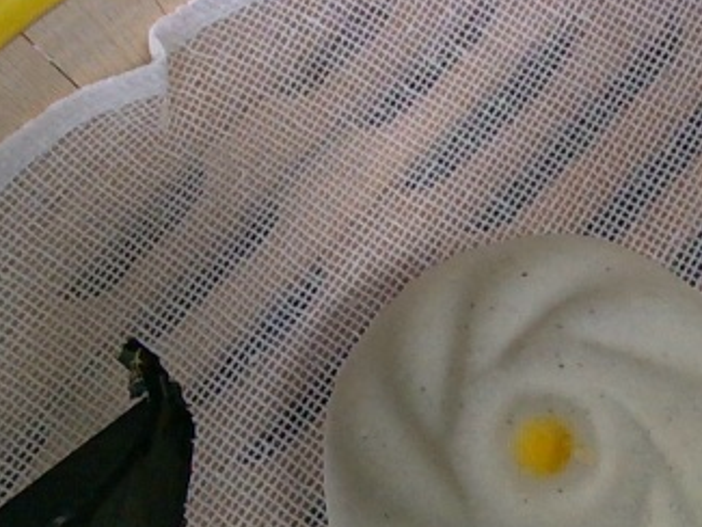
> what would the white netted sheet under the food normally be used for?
lining a steamer so food doesn't stick
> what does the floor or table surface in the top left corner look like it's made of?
light-coloured wood
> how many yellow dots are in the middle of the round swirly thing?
there's one yellow dot.
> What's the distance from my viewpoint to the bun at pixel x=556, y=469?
Somewhere near 0.088 m.
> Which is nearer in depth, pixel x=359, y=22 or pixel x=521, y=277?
Pixel x=521, y=277 sits closer.
